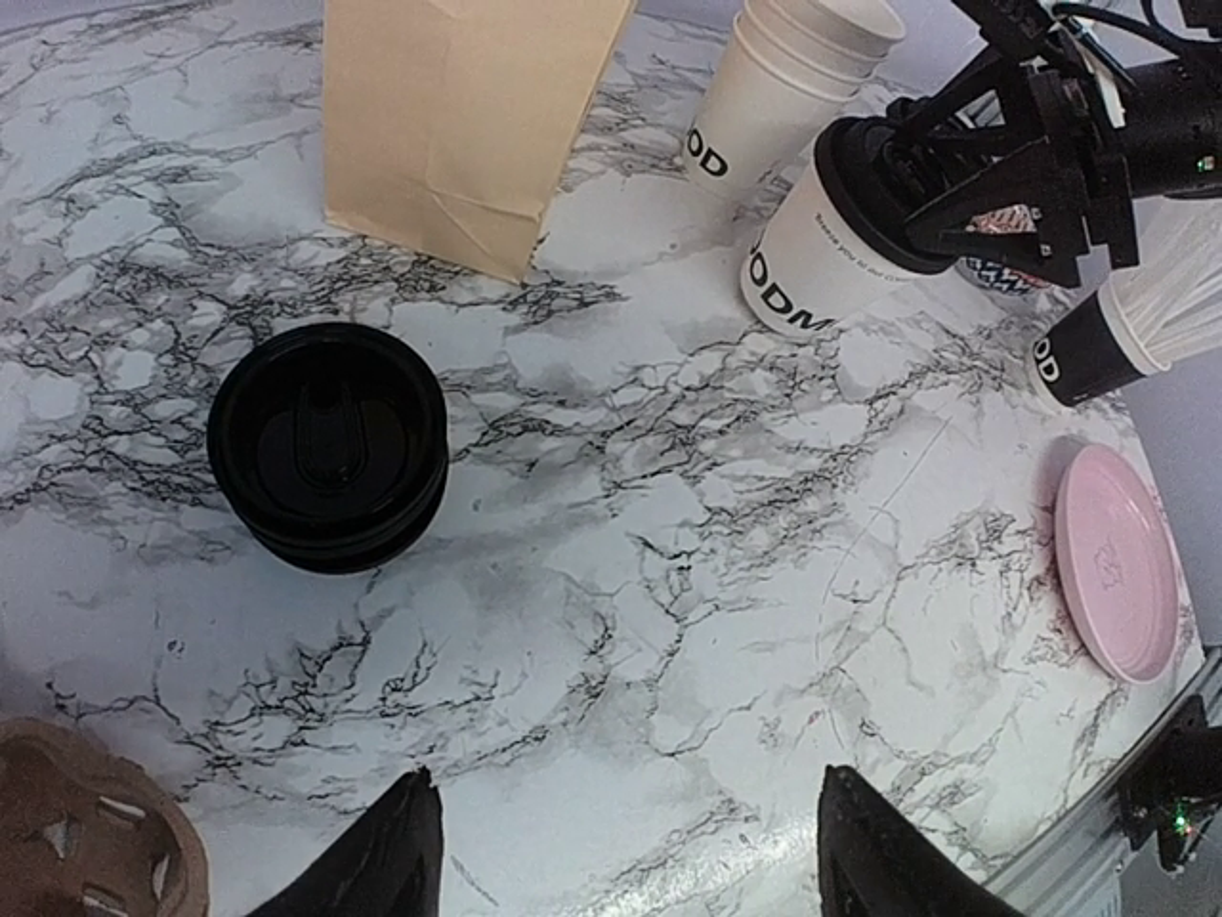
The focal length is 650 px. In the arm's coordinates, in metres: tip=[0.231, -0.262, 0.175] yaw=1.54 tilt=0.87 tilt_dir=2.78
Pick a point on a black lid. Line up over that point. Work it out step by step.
Black lid: at (329, 453)
Going straight down, the gripper lands at: (482, 749)
Offset right in the picture: about -0.068 m
Offset up in the picture: about 0.106 m
Picture right, in the arm's axes = (cos(yaw), sin(yaw)) = (cos(1.54), sin(1.54)) = (0.031, 1.000)
Picture up, in the arm's axes = (-sin(yaw), cos(yaw)) = (-1.000, 0.031)
Move = offset right * picture right + offset up * picture up = -0.068 * (0.031, 1.000) + 0.106 * (-1.000, 0.031) = (-0.108, -0.065) m
New position = tip + move = (0.231, -0.262) + (-0.108, -0.065) = (0.123, -0.327) m
Length of the move = sqrt((-0.108)^2 + (-0.065)^2) = 0.126 m
Lined up before moving (within 0.02 m)? 0.126 >= 0.02, so no
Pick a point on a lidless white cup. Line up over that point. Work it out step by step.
Lidless white cup: at (863, 27)
Going straight down, the gripper lands at: (482, 749)
Offset right in the picture: about 0.136 m
Offset up in the picture: about 0.317 m
Picture right, in the arm's axes = (cos(yaw), sin(yaw)) = (cos(1.54), sin(1.54)) = (0.031, 1.000)
Picture up, in the arm's axes = (-sin(yaw), cos(yaw)) = (-1.000, 0.031)
Move = offset right * picture right + offset up * picture up = 0.136 * (0.031, 1.000) + 0.317 * (-1.000, 0.031) = (-0.313, 0.146) m
New position = tip + move = (0.231, -0.262) + (-0.313, 0.146) = (-0.082, -0.116) m
Length of the move = sqrt((-0.313)^2 + 0.146^2) = 0.345 m
Lined up before moving (within 0.02 m)? 0.345 >= 0.02, so no
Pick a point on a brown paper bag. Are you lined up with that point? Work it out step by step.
Brown paper bag: at (455, 100)
Going straight down, the gripper lands at: (482, 749)
Offset right in the picture: about -0.044 m
Offset up in the picture: about 0.230 m
Picture right, in the arm's axes = (cos(yaw), sin(yaw)) = (cos(1.54), sin(1.54)) = (0.031, 1.000)
Picture up, in the arm's axes = (-sin(yaw), cos(yaw)) = (-1.000, 0.031)
Move = offset right * picture right + offset up * picture up = -0.044 * (0.031, 1.000) + 0.230 * (-1.000, 0.031) = (-0.231, -0.037) m
New position = tip + move = (0.231, -0.262) + (-0.231, -0.037) = (0.000, -0.299) m
Length of the move = sqrt((-0.231)^2 + (-0.037)^2) = 0.234 m
Lined up (within 0.02 m)? 0.234 >= 0.02, so no
